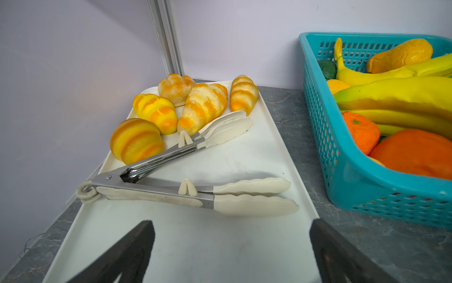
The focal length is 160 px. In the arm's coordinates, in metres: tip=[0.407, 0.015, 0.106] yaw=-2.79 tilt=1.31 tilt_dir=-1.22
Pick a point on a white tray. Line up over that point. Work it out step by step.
White tray: at (209, 247)
Going straight down, the gripper lands at: (228, 269)
Gap right in the image: about -0.020 m
Gap up in the image: about 0.018 m
Image right, in the arm's axes = (cos(yaw), sin(yaw)) = (cos(-2.79), sin(-2.79)) = (-0.939, -0.344)
Image up, in the arm's axes = (-sin(yaw), cos(yaw)) = (0.344, -0.939)
Move = gap right * image right + gap up * image up = -0.020 * (-0.939, -0.344) + 0.018 * (0.344, -0.939) = (0.025, -0.010) m
Target = tip + move = (0.407, 0.015) + (0.025, -0.010) = (0.432, 0.005) m
Distance to move = sqrt(0.025^2 + (-0.010)^2) = 0.027 m
Lined up before the move (within 0.02 m)? 0.027 >= 0.02, so no
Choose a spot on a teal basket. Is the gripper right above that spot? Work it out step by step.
Teal basket: at (368, 189)
Going straight down, the gripper lands at: (228, 269)
Gap right in the image: about 0.121 m
Gap up in the image: about 0.037 m
Image right, in the arm's axes = (cos(yaw), sin(yaw)) = (cos(-2.79), sin(-2.79)) = (-0.939, -0.344)
Image up, in the arm's axes = (-sin(yaw), cos(yaw)) = (0.344, -0.939)
Move = gap right * image right + gap up * image up = 0.121 * (-0.939, -0.344) + 0.037 * (0.344, -0.939) = (-0.101, -0.076) m
Target = tip + move = (0.407, 0.015) + (-0.101, -0.076) = (0.306, -0.061) m
Distance to move = sqrt((-0.101)^2 + (-0.076)^2) = 0.126 m
Lined up (within 0.02 m)? 0.126 >= 0.02, so no
